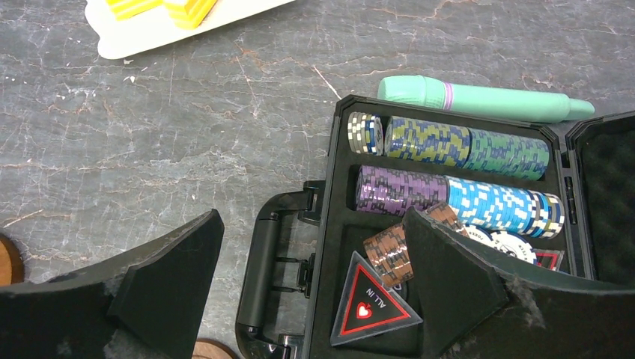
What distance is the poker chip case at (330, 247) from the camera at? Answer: about 9.9 inches
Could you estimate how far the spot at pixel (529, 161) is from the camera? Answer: about 10.7 inches
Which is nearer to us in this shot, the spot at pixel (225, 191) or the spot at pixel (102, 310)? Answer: the spot at pixel (102, 310)
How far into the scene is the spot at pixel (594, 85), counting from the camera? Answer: about 15.1 inches
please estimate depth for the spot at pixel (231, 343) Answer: about 10.7 inches
